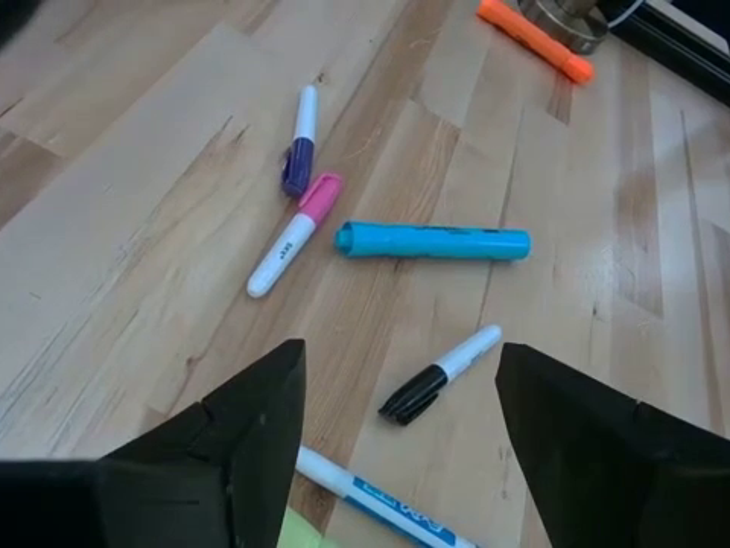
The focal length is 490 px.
Question: The blue marker seen at (434, 241): more than 7 inches from the lens or not? Answer yes or no.
Answer: Yes

Question: How far apart, point to point, are the spot at pixel (34, 399) and the blue marker seen at (434, 241) (inches)? No need to be exact.
Answer: 8 inches

Question: the camera and the spot at pixel (53, 163) more than 7 inches apart? Answer yes or no.
Answer: Yes

Question: How far back from the lens is the spot at pixel (198, 130) (inches)? No need to be exact.
Answer: 11 inches

Question: the spot at pixel (449, 320) vs the spot at pixel (688, 66), which is further away
Answer: The spot at pixel (688, 66)

Question: Work out how far the spot at pixel (198, 130) is from the spot at pixel (412, 385). Use inches. No need to be exact.
Answer: 7 inches

